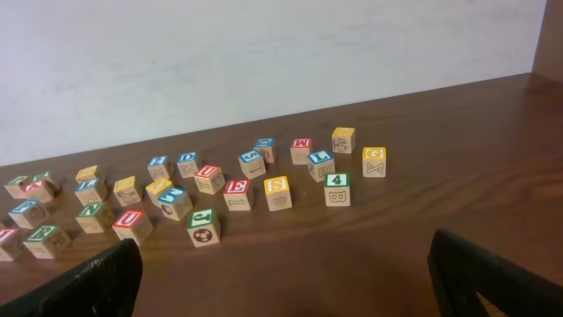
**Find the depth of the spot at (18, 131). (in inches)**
24.0 inches

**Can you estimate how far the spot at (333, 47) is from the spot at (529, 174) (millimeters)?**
371 millimeters

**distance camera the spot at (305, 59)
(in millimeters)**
562 millimeters

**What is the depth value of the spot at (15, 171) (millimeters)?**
612 millimeters

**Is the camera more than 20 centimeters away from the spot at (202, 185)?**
yep

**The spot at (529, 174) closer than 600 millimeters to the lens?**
yep

